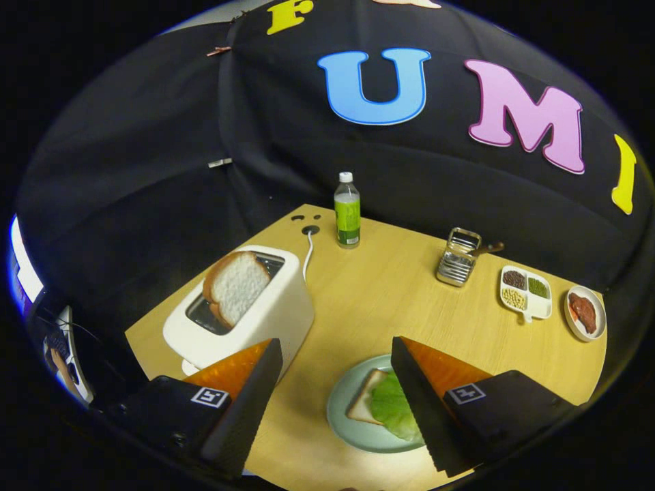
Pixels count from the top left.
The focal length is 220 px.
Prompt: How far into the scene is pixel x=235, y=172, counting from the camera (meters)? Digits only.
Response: 0.905

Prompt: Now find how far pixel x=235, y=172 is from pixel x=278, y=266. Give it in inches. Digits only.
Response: 31.8

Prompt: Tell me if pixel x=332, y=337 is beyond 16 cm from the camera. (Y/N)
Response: Y

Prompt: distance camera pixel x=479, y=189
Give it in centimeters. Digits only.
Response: 49.7

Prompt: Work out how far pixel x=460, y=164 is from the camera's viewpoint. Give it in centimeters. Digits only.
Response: 49.3

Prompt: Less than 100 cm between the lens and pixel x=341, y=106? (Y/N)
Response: Y

